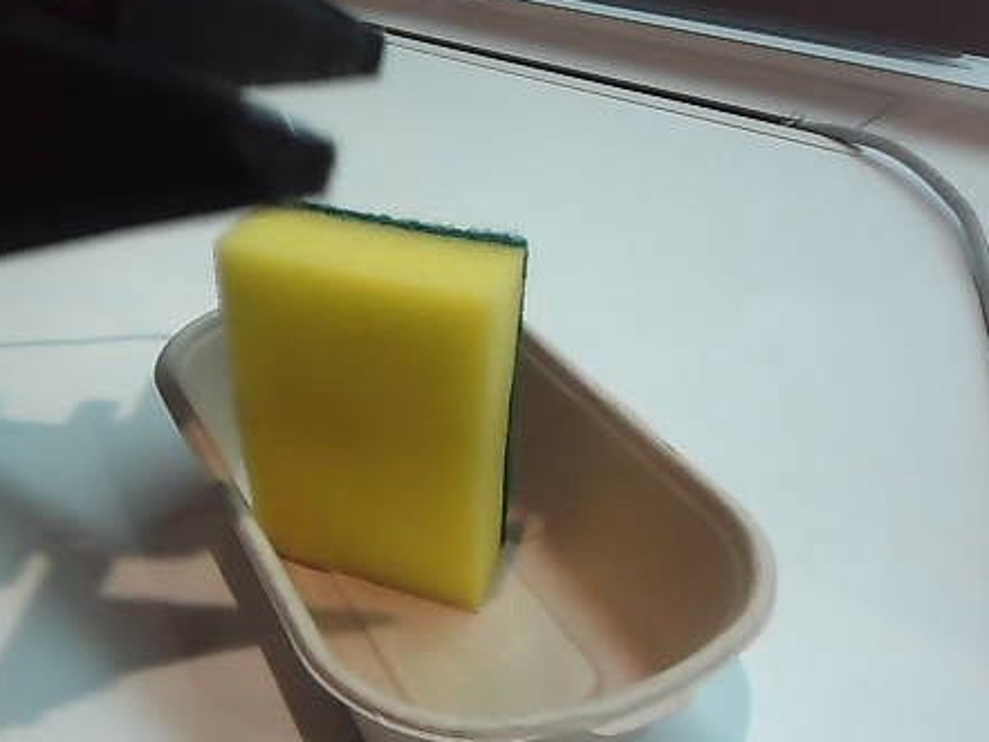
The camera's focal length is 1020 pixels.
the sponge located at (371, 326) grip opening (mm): 73
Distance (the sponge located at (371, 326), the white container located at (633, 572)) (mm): 101
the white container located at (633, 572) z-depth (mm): 273
